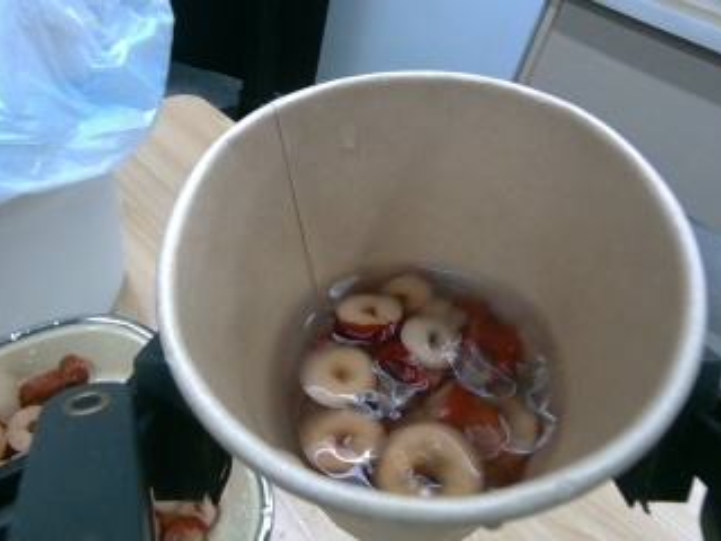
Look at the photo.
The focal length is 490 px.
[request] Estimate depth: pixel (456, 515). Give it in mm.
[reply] 50
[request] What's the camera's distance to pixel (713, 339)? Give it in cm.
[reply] 138.5
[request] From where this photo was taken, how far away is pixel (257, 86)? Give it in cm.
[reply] 153.1
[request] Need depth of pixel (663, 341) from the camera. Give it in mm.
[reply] 69
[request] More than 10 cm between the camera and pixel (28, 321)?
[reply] yep
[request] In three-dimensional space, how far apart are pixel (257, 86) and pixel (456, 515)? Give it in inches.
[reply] 64.3
